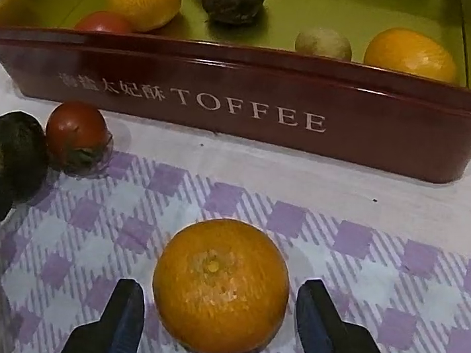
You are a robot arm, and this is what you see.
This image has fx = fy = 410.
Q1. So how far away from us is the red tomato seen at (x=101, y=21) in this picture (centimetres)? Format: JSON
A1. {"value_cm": 18.4}

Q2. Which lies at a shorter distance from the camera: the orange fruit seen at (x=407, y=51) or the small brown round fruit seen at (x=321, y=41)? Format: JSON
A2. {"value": "orange fruit"}

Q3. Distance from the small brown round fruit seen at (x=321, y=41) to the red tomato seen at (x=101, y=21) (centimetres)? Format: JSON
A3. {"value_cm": 10.6}

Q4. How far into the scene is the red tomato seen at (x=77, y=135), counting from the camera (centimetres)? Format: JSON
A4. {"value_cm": 15.9}

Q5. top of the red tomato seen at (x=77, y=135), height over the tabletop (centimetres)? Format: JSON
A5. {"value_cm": 2.3}

